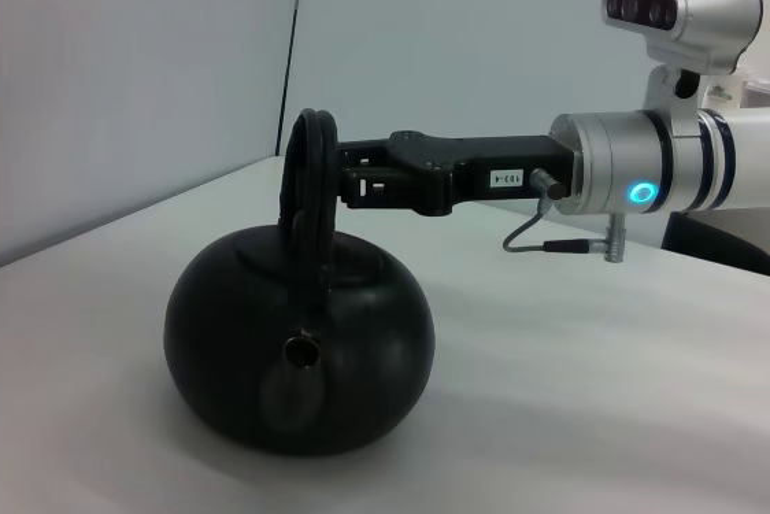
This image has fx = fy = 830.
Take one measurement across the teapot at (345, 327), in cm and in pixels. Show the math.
Actual span ≈ 12.1 cm
Endpoints: (225, 237), (424, 386)
Span in pixels = √((424 − 225)² + (386 − 237)²) = 249 px
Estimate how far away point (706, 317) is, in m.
0.642
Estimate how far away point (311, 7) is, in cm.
88.2
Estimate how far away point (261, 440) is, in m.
0.382
